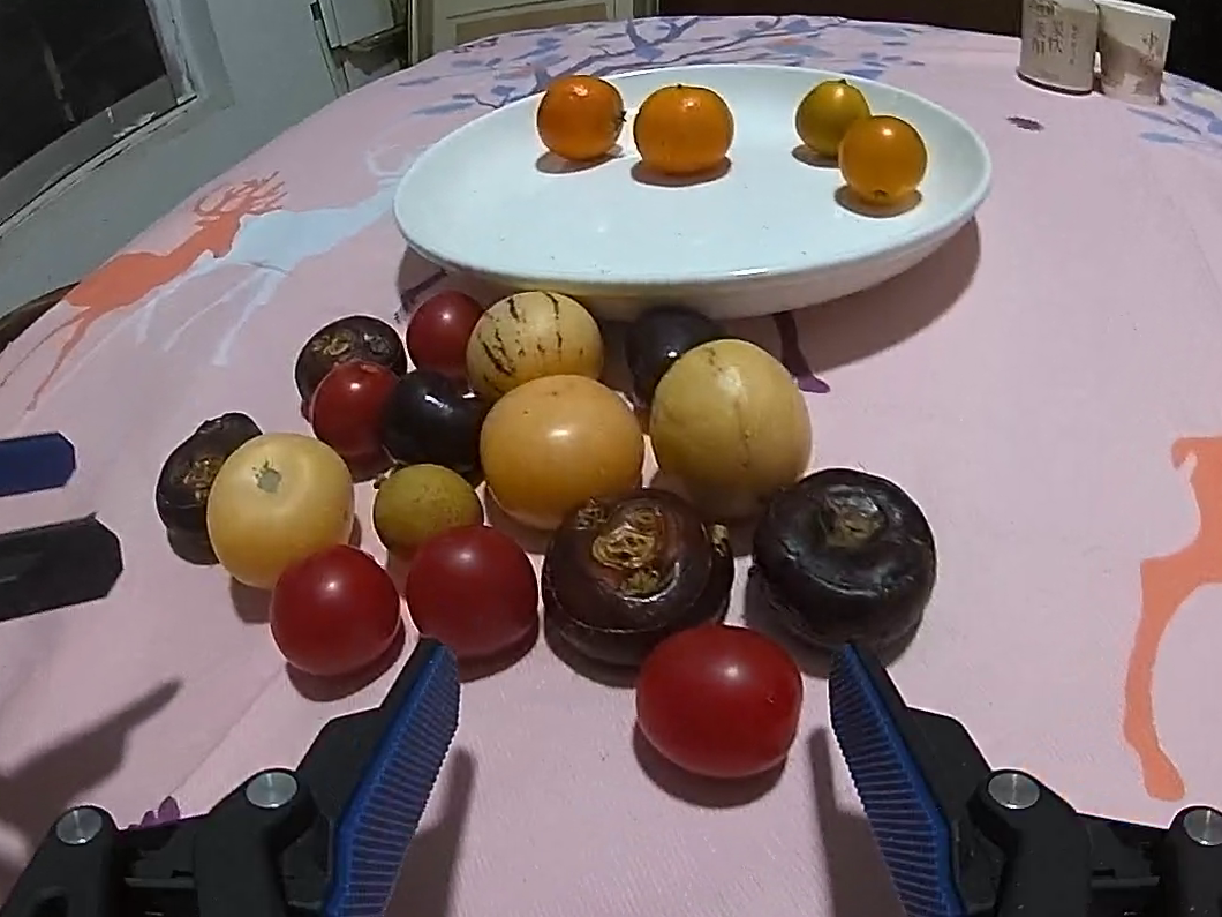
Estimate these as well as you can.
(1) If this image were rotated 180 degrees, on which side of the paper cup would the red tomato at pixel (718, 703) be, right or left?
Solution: right
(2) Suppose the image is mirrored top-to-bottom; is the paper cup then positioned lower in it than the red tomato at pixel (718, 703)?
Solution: yes
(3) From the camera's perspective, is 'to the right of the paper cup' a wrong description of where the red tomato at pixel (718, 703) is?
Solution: yes
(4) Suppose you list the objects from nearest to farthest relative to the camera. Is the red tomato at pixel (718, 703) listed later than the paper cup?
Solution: no
